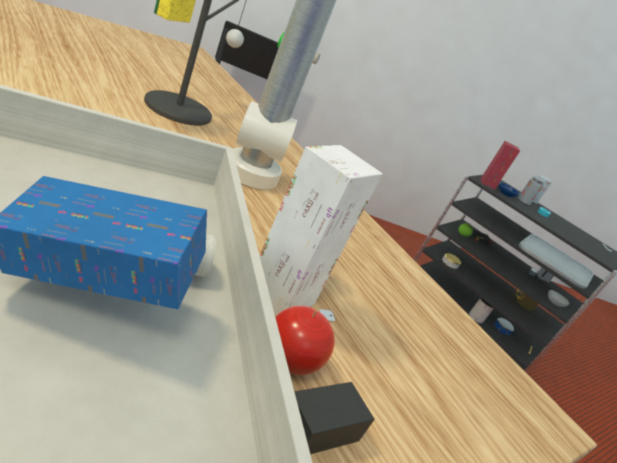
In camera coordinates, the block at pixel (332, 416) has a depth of 44 cm.
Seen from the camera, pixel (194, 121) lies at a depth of 99 cm.
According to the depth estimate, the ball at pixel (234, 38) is 107 cm from the camera.
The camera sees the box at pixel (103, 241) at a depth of 41 cm.
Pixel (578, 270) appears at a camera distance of 208 cm.
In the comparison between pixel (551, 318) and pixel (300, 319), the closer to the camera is pixel (300, 319).
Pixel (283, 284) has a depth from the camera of 57 cm.
